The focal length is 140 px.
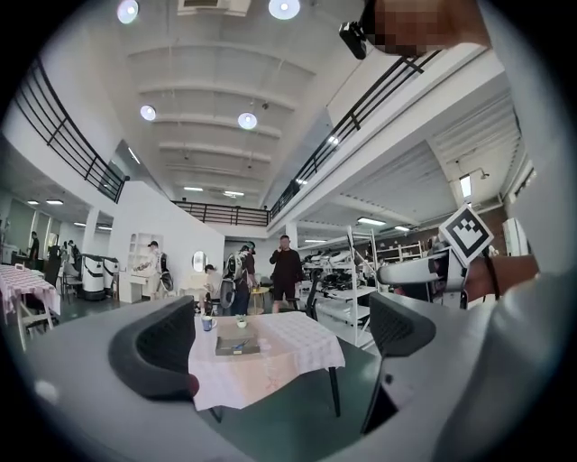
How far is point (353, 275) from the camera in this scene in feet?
5.66

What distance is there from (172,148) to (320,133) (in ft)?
21.45

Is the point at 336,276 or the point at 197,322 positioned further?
the point at 336,276

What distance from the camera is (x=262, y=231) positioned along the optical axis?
6014mm

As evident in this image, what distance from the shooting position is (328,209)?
148.43 inches

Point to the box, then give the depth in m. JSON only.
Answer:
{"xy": [237, 347], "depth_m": 0.584}

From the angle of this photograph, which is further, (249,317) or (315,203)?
(315,203)

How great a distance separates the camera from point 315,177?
248.2cm

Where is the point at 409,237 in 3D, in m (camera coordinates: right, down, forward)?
(5.529, 0.333, 5.022)

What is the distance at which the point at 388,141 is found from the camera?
1235 mm

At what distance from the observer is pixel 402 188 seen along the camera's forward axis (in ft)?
8.46

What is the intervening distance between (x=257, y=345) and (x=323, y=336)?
41.5cm

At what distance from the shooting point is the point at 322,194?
2431mm

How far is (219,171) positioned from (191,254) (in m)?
5.03

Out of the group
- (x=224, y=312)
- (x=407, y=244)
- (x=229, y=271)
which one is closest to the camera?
(x=229, y=271)

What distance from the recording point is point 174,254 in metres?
3.11

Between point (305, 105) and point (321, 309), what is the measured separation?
5.58 meters

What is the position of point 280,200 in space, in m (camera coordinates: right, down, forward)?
(-0.318, -1.184, 5.322)
